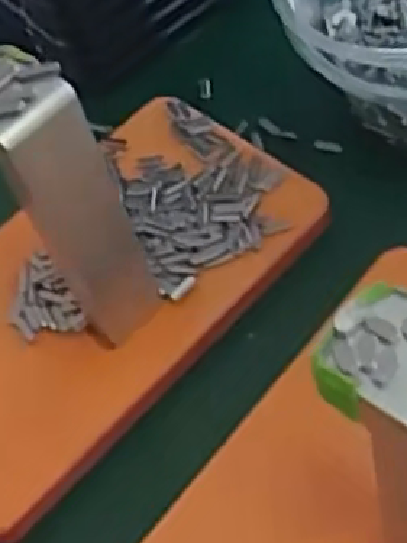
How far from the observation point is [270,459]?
312 millimetres

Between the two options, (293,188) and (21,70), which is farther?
(293,188)

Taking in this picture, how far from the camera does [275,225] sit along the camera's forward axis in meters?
0.359

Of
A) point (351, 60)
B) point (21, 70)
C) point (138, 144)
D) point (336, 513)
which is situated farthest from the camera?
point (138, 144)

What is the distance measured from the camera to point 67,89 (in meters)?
0.263

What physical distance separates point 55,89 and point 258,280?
122mm

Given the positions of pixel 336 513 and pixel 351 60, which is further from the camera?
pixel 351 60

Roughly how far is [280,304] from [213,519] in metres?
0.086

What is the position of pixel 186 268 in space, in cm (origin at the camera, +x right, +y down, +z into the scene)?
(-0.6, -0.1, 35.6)

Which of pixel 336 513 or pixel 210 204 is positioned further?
pixel 210 204

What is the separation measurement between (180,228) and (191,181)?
0.023 meters

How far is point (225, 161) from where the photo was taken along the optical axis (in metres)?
0.379

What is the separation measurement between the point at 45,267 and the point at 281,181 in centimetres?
9.5

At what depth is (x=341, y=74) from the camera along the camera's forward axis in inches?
13.68

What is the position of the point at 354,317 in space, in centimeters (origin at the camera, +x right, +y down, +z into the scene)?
(3.2, 1.0, 20.4)

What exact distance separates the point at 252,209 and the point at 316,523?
0.121 meters

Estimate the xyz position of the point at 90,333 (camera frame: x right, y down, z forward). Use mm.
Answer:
(-40, 22, 352)

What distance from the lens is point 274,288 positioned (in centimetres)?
35.5

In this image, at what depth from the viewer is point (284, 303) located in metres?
0.358

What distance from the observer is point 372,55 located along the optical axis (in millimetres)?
345

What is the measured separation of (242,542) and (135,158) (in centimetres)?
16.1

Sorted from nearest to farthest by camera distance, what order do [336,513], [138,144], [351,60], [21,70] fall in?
[21,70], [336,513], [351,60], [138,144]

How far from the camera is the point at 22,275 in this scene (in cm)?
36.7
